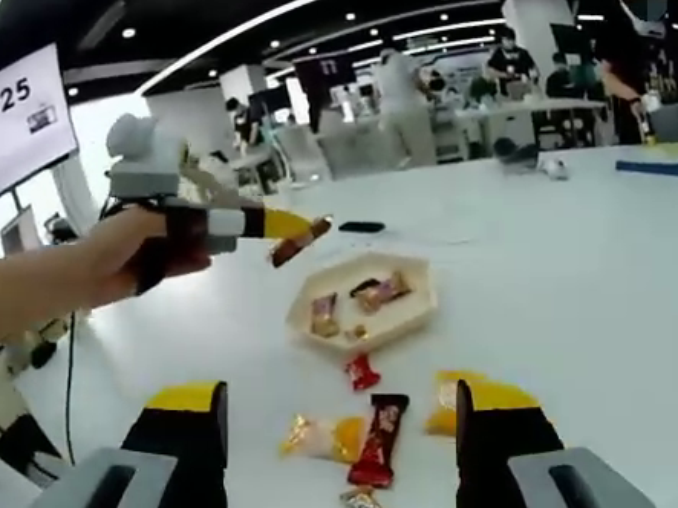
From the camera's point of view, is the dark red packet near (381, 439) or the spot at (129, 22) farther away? the spot at (129, 22)
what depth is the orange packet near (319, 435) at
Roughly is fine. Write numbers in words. ten inches
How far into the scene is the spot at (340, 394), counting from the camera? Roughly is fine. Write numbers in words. thirteen inches
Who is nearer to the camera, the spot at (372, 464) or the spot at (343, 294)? the spot at (372, 464)
